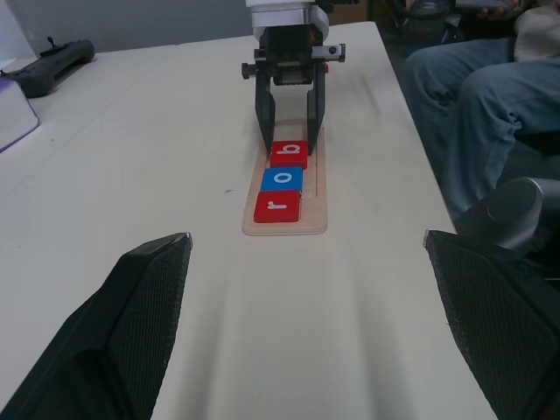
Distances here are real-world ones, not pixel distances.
[request] distance from point column 225, row 309 to point column 537, row 325?
[reply] I'd say 15.2 cm.
[request] distance from point column 347, row 362 to point column 145, row 319?
[reply] I'd say 11.8 cm.
[request] distance from point column 510, row 234 to point column 390, row 383?
[reply] I'd say 29.1 cm.
[request] Quick one: depth of point column 145, row 319?
[reply] Somewhere near 7.0 cm.
[request] What's the camera's distance to point column 160, row 334?
[reply] Around 7.7 cm.
[request] what is distance of point column 347, row 362 to the camera
[reply] Point column 347, row 362 sits about 16.0 cm away.
[request] How far into the scene is point column 390, row 383, counting from the camera?
[reply] I'd estimate 15.1 cm.
[request] Which sits closer to the camera, point column 225, row 309 or point column 537, row 325, in this frame?
[reply] The closer one is point column 537, row 325.
